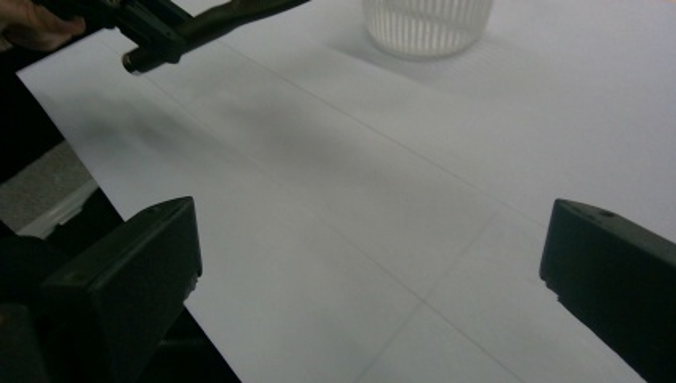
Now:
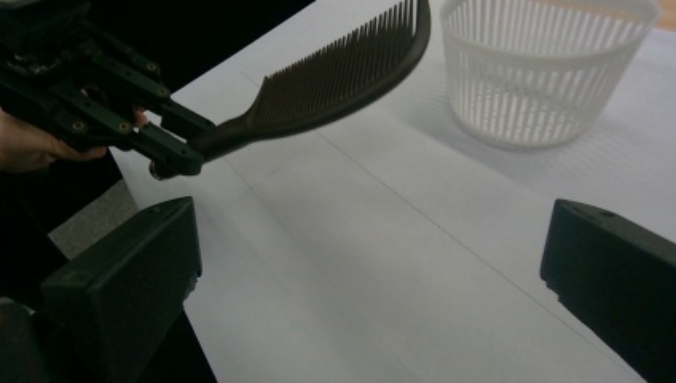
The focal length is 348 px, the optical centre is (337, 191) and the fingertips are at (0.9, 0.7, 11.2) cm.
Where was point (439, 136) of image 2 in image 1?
[357, 55]
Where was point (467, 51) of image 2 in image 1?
out of view
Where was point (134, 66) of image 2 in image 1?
out of view
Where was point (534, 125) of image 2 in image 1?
[433, 37]
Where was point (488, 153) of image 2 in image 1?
[398, 65]
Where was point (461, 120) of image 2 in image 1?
[375, 39]
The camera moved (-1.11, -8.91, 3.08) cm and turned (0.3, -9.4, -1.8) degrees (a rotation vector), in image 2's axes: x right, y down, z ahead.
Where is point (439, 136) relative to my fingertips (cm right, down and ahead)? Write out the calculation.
Same point in image 1: (357, 55)
Lens distortion: small
Without the rotation = (357, 55) rotated by (-0.3, 9.4, 1.8) degrees = (420, 55)
Disparity in y = 55 - 136 = -81 px
Pixels from centre = 55 - 191 = -136 px
Depth = (focal length * move down - pixels from centre * move ahead) / disparity = (348 * (-8.91) - (-136) * 3.08) / (-81) = (-3100.68 - (-418.88)) / (-81) = -2681.8 / (-81) = 33.1 cm
Right of the camera = (x - centre x) * depth / focal length = (439 - 337) * 33.1 / 348 = 9.7 cm
Down from the camera = (y - centre y) * depth / focal length = (136 - 191) * 33.1 / 348 = -5.2 cm
From the fingertips = (right, down, depth) - fingertips = (9.7, -5.2, 33.1) - (0.9, 0.7, 11.2) = (8.8, -5.9, 21.9) cm
If I closed now, would that point be between the fingertips? no
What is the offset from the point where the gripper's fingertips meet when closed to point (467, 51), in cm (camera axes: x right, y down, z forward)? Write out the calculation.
Same point in image 1: out of view, so can't triangulate
Depth: about 25.4 cm
Right of the camera = (x - centre x) * depth / focal length = (467 - 337) * 25.4 / 348 = 9.5 cm
Down from the camera = (y - centre y) * depth / focal length = (51 - 191) * 25.4 / 348 = -10.2 cm
From the fingertips = (right, down, depth) - fingertips = (9.5, -10.2, 25.4) - (0.9, 0.7, 11.2) = (8.6, -10.9, 14.2) cm
If I closed now, would that point be between the fingertips? no
